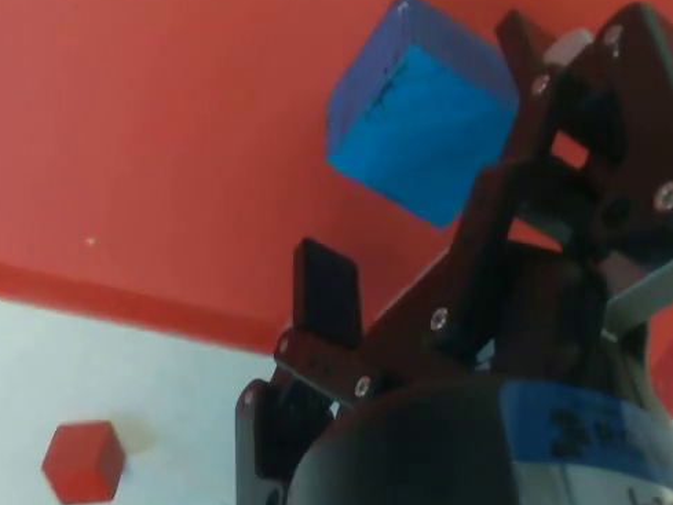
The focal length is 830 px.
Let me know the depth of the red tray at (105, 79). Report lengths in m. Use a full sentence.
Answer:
The red tray at (105, 79) sits 0.313 meters from the camera.
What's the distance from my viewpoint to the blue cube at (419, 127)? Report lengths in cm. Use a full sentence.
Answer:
The blue cube at (419, 127) has a depth from the camera of 24.2 centimeters.
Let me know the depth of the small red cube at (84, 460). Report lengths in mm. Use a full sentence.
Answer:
In this image, the depth of the small red cube at (84, 460) is roughly 414 millimeters.
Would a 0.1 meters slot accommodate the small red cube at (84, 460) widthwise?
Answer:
Yep
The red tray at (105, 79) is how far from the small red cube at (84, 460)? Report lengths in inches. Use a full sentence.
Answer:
Taking depth into account, the small red cube at (84, 460) and the red tray at (105, 79) are 7.8 inches apart.
